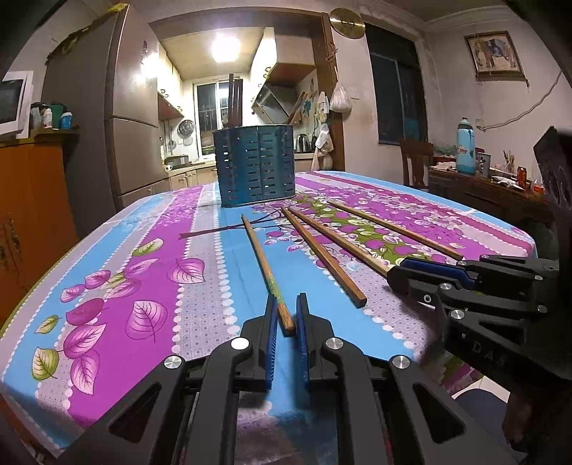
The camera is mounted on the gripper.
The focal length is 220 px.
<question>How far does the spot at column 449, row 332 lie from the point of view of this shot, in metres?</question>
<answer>0.073 m from the camera.</answer>
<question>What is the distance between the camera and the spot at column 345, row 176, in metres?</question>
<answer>About 0.682 m from the camera.</answer>
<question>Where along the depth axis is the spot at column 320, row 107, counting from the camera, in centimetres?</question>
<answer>Looks like 152.0 cm.</answer>
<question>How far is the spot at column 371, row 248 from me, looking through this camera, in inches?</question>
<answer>Around 8.0 in.</answer>
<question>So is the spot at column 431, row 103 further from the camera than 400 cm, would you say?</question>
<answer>No.</answer>
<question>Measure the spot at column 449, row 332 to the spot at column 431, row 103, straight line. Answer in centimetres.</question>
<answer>Just about 269.7 cm.</answer>
